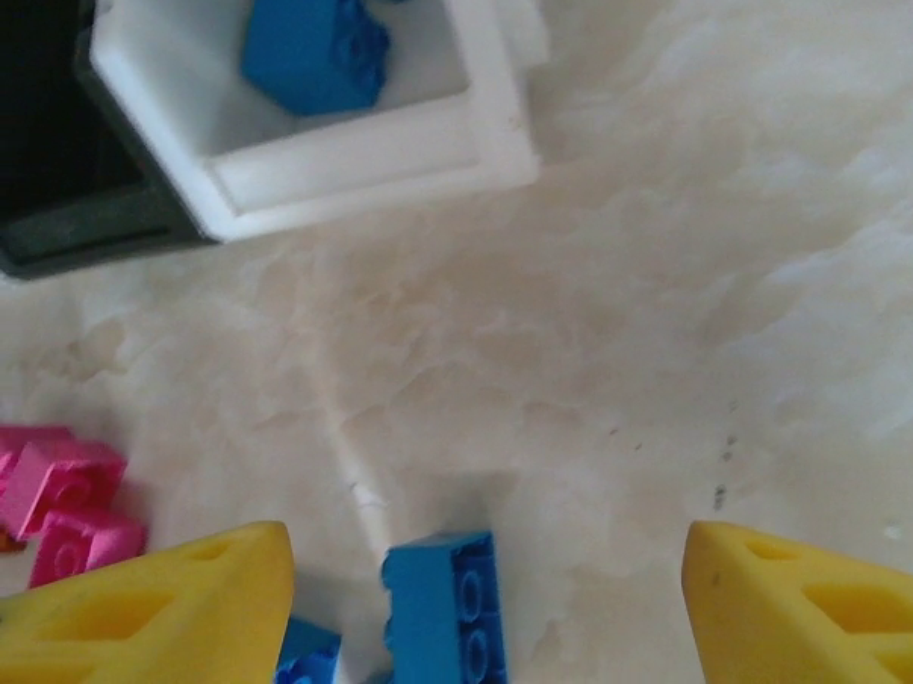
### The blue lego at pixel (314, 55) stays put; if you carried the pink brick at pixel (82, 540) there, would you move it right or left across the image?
Right

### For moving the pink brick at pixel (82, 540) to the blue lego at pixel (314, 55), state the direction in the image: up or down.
Up

